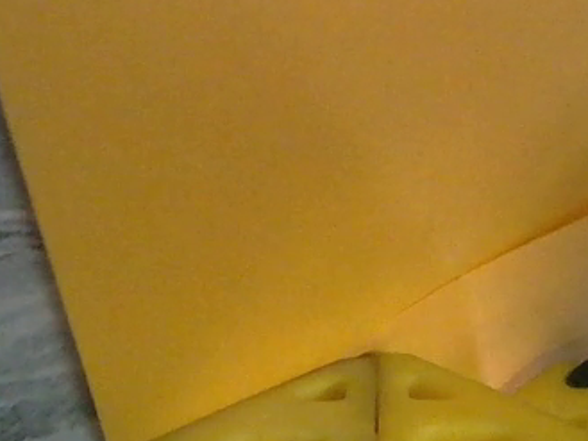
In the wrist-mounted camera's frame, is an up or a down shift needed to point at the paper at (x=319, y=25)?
Up
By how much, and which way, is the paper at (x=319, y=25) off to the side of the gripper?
5 millimetres left
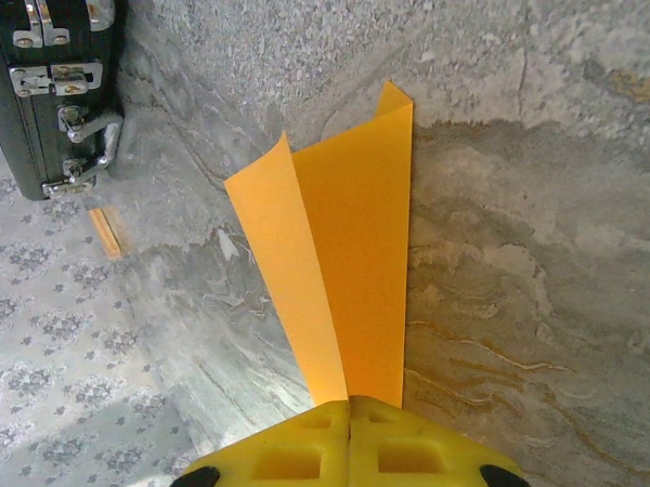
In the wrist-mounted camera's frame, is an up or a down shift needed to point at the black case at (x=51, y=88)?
Up
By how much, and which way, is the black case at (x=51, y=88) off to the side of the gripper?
158 millimetres left
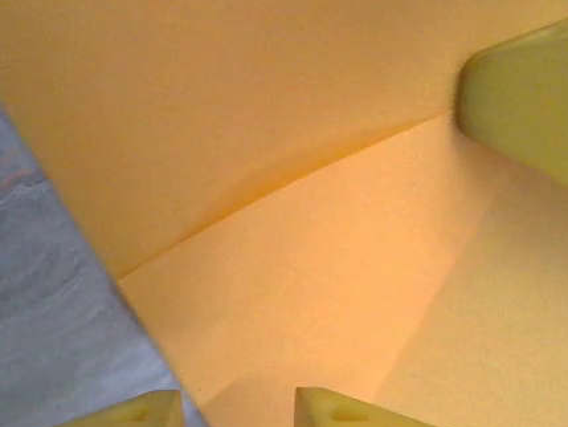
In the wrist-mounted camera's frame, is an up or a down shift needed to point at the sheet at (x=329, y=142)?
Up
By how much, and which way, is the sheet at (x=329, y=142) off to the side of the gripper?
18 millimetres right
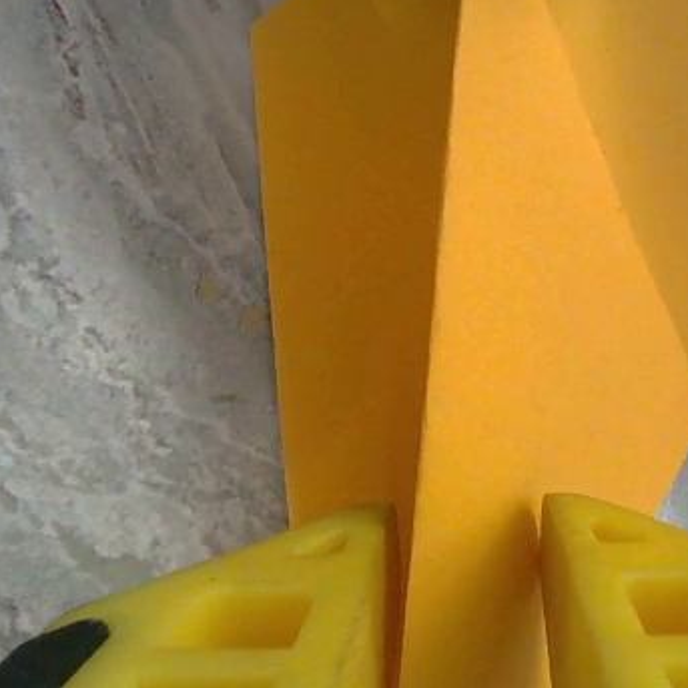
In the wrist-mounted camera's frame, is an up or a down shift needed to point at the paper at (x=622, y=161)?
Up
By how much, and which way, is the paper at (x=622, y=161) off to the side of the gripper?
21 millimetres right
